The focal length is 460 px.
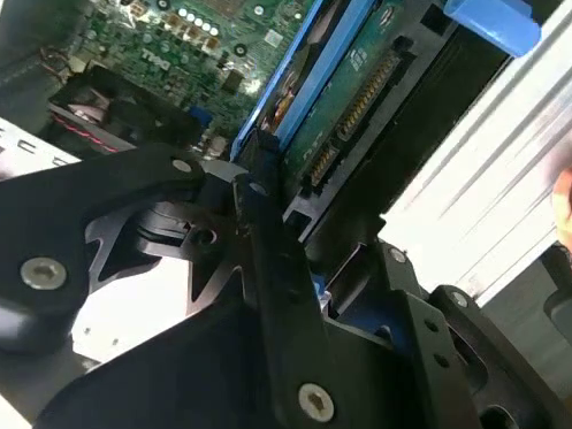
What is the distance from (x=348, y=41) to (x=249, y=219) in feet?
0.234

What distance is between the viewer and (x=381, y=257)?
0.122 meters

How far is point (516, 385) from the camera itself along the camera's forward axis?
9.8 cm

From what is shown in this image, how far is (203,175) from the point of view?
0.110 metres

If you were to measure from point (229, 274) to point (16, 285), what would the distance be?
4.2cm

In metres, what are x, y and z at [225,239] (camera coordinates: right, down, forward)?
(-0.014, 0.006, 0.108)

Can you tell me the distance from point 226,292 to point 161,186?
27 millimetres

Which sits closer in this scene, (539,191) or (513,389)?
(513,389)

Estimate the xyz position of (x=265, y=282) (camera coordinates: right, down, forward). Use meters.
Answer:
(-0.004, 0.012, 0.081)

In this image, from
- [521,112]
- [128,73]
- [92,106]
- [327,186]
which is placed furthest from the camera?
[521,112]

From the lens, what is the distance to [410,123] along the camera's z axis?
0.114 metres

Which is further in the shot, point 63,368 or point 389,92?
point 389,92

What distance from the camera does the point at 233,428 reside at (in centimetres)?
6.3

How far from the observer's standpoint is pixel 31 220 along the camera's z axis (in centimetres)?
7.3

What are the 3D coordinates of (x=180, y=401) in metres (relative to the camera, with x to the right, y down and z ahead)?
(-0.015, 0.026, 0.063)

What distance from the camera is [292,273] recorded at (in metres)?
0.087

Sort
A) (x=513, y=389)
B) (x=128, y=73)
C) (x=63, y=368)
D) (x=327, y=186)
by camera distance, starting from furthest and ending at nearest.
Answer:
(x=128, y=73)
(x=327, y=186)
(x=513, y=389)
(x=63, y=368)

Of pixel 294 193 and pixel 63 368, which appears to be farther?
pixel 294 193

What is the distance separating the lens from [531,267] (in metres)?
1.638

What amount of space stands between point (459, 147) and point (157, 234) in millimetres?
428

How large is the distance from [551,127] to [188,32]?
1.195 feet

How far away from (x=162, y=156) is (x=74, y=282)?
4.6 cm

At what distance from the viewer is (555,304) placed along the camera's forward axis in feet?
2.129
